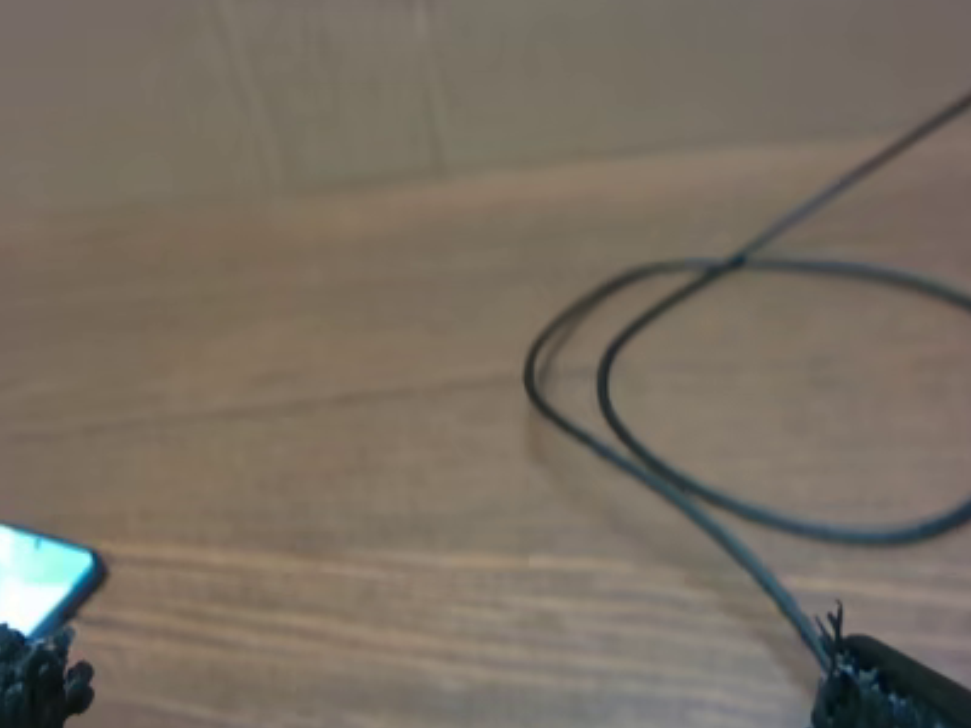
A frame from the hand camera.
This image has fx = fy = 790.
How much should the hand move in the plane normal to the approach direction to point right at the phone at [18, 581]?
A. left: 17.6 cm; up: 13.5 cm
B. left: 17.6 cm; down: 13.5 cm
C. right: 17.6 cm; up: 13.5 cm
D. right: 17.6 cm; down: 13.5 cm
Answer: B.
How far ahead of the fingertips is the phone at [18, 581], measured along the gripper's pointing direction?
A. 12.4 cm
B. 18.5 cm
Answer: B.
